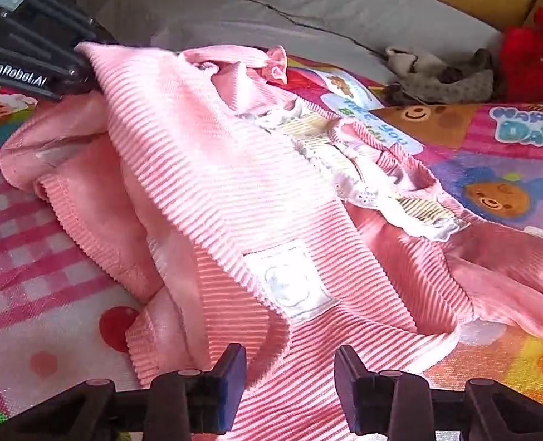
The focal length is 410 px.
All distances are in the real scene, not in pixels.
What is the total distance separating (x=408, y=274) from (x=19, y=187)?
0.28 m

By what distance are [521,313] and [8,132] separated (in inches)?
17.54

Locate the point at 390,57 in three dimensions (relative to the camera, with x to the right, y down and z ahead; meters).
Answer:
(0.345, -0.489, 1.135)

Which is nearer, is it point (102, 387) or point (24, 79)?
point (102, 387)

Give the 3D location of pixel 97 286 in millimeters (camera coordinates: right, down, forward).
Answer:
(-98, 35, 217)

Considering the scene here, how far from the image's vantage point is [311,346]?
209 millimetres

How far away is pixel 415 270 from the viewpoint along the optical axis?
26.5 cm

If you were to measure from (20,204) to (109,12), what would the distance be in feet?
5.07

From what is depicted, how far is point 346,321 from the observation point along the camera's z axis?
0.22 meters

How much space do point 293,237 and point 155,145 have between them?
10.4 cm

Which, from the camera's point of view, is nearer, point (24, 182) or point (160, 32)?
point (24, 182)

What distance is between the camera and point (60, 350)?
17.8 centimetres

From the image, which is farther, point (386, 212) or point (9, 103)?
point (9, 103)

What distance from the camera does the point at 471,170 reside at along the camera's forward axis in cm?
50.4

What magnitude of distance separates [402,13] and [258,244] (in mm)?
1329

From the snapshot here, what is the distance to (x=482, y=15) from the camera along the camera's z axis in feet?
3.73

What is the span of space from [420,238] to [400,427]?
24.7 centimetres

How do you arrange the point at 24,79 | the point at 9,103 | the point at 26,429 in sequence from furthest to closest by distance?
1. the point at 9,103
2. the point at 24,79
3. the point at 26,429

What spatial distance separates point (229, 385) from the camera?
0.321 ft

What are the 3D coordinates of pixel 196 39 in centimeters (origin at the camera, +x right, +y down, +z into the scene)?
(-21.5, -51.6, 109.4)

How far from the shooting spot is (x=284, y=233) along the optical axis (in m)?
0.25

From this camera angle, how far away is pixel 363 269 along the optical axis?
247 mm

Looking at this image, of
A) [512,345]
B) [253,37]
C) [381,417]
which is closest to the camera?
[381,417]
